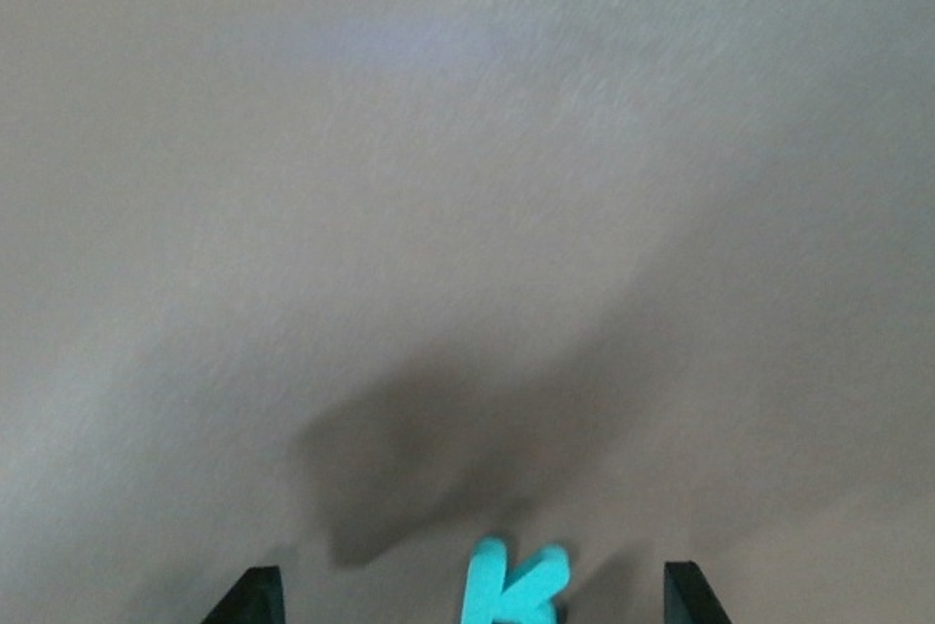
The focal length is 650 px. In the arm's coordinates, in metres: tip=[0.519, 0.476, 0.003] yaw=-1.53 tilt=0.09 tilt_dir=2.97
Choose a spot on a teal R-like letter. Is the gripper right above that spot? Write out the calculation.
Teal R-like letter: at (510, 608)
Where the gripper would land: (474, 572)
Gap right in the picture: about 0.010 m
Gap up in the picture: about -0.008 m
Picture right, in the arm's axes = (cos(yaw), sin(yaw)) = (cos(-1.53), sin(-1.53)) = (0.041, -0.999)
Picture up, in the arm's axes = (-sin(yaw), cos(yaw)) = (0.999, 0.041)
Move = gap right * picture right + gap up * picture up = 0.010 * (0.041, -0.999) + (-0.008) * (0.999, 0.041) = (-0.008, -0.010) m
New position = tip + move = (0.519, 0.476) + (-0.008, -0.010) = (0.511, 0.466) m
Length of the move = sqrt((-0.008)^2 + (-0.010)^2) = 0.013 m
Lined up (within 0.02 m)? 0.013 < 0.02, so yes
